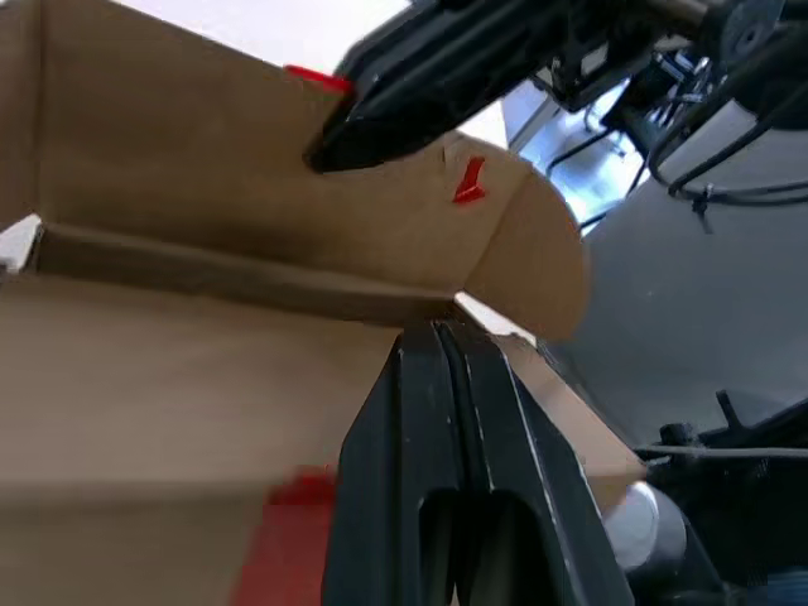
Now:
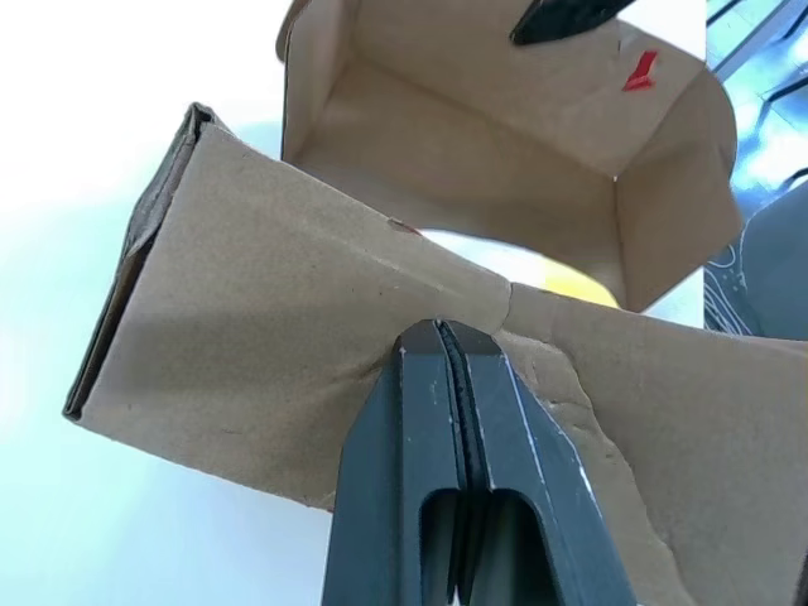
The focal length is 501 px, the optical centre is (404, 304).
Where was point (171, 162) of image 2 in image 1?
out of view
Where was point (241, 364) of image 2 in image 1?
out of view
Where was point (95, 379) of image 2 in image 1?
out of view
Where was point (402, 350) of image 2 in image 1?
on the gripper
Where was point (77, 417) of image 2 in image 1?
out of view
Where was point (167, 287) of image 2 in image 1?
out of view
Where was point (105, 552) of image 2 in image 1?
out of view
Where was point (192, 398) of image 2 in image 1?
out of view
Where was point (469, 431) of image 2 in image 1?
on the gripper
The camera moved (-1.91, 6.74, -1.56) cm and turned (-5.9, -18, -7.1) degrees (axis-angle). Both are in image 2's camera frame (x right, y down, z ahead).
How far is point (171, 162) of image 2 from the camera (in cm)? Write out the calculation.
Match in image 1: out of view, so can't triangulate
Depth ≈ 9.4 cm
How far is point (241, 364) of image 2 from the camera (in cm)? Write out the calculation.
Match in image 1: out of view, so can't triangulate
Depth ≈ 9.4 cm
